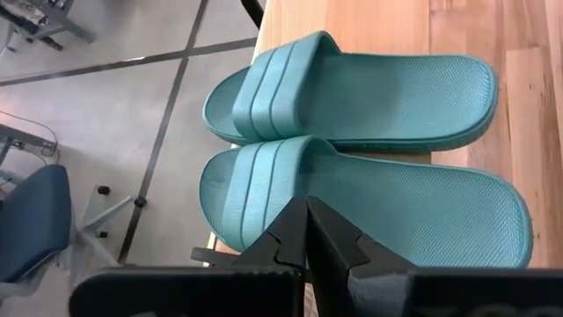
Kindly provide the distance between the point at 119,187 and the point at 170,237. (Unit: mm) Looks like 632 mm.
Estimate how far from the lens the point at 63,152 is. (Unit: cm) Approximately 236.9 cm.
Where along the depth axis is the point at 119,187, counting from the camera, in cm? Looks like 192.0 cm.
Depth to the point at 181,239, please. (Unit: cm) About 155.0 cm from the camera.
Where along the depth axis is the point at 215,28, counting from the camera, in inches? It's roughly 81.7 in from the lens.
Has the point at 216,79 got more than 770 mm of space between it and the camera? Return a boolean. True
